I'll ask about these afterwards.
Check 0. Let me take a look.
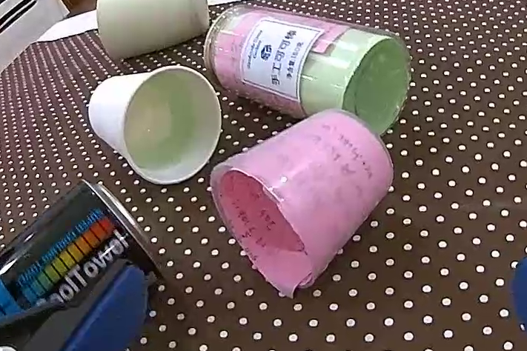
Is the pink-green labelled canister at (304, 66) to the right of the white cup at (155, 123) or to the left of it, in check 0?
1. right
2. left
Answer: 1
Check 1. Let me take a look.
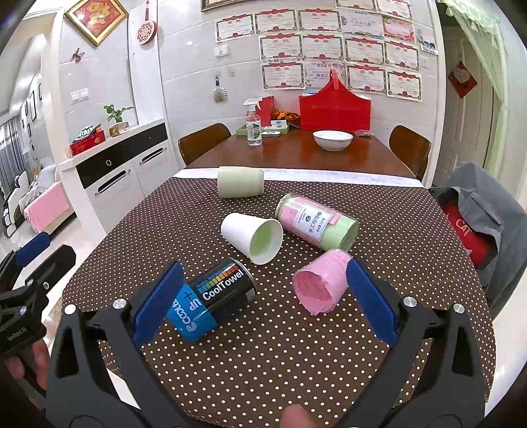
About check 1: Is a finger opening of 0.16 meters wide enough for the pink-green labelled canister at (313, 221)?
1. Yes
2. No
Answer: 1
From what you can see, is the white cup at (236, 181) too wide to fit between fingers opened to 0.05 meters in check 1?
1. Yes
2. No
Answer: 1
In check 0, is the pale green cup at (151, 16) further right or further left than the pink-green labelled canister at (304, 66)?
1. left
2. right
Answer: 1
